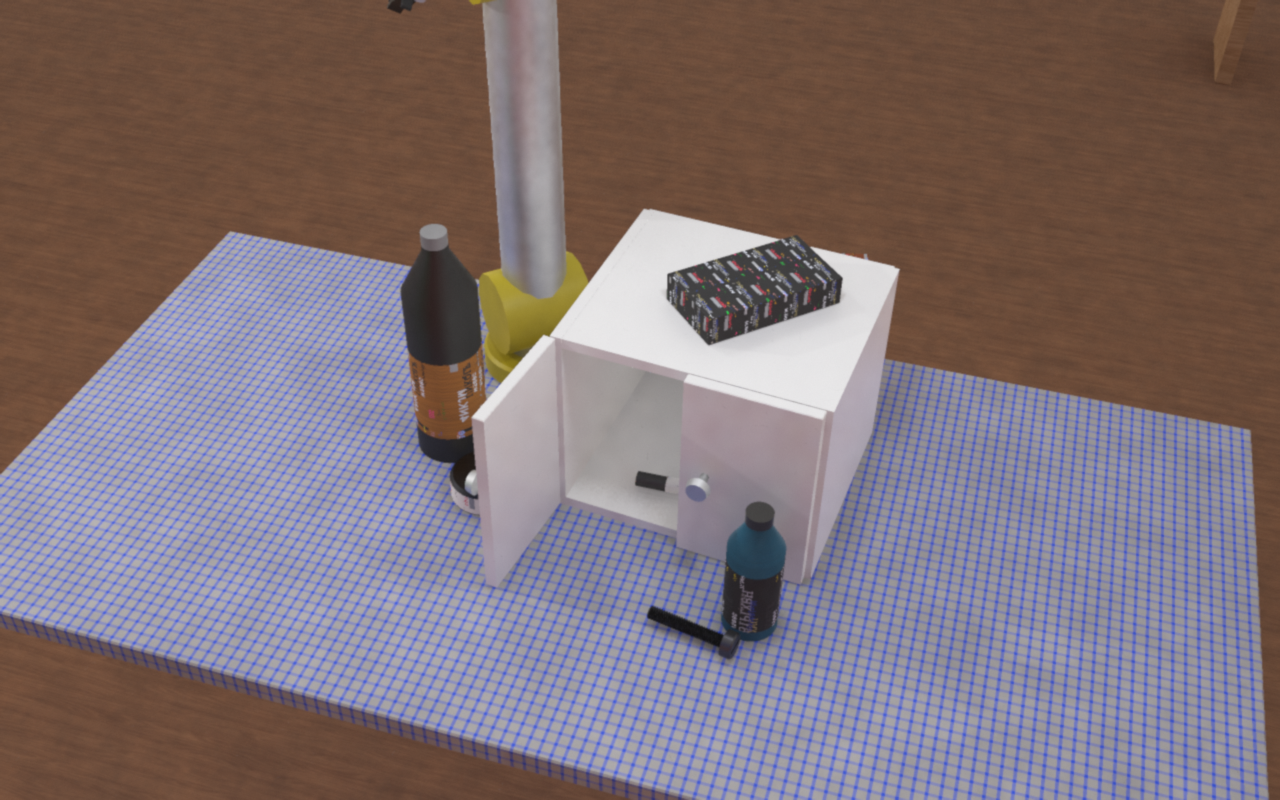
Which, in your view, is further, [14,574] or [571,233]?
[571,233]

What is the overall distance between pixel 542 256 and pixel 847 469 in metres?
0.45

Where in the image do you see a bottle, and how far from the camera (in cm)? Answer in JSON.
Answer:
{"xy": [753, 575], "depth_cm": 142.6}

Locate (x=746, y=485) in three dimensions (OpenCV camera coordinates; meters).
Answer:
(0.115, 0.092, 1.491)

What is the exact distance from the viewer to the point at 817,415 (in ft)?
4.58

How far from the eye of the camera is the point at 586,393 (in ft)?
5.29

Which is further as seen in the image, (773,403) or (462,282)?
(462,282)

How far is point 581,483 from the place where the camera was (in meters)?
1.66

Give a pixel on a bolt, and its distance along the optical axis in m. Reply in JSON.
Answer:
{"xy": [698, 631], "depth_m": 1.478}

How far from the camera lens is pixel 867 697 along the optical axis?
144.1 centimetres

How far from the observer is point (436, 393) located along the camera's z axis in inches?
64.04

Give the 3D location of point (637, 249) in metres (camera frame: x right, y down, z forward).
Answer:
(-0.003, -0.175, 1.612)

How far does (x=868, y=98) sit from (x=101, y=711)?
110.76 inches

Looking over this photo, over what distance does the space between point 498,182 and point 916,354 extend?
181.9cm

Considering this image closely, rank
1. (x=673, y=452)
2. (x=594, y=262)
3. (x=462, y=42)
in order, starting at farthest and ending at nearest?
(x=462, y=42) → (x=594, y=262) → (x=673, y=452)

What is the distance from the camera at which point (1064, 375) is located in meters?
3.22

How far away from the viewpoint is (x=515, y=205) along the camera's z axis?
165.2cm

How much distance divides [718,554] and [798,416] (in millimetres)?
247

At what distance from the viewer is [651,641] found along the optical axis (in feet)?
4.90
